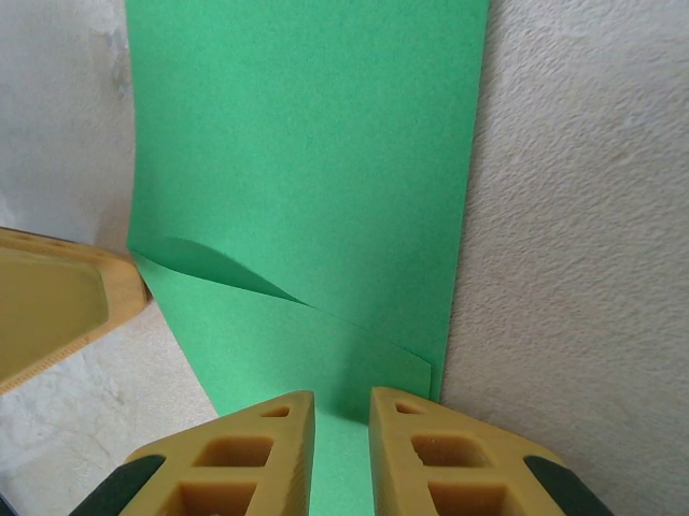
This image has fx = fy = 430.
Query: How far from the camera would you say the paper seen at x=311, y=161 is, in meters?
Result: About 0.088 metres from the camera.
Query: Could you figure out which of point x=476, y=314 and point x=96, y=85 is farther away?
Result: My answer is point x=96, y=85.
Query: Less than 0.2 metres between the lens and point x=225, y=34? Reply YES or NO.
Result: YES
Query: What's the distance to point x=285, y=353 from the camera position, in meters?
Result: Close to 0.106 metres.
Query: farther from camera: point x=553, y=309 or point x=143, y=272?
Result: It's point x=143, y=272.
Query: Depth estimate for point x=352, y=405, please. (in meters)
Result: Maybe 0.098 metres.
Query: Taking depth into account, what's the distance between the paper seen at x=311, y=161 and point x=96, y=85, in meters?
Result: Roughly 0.085 metres.
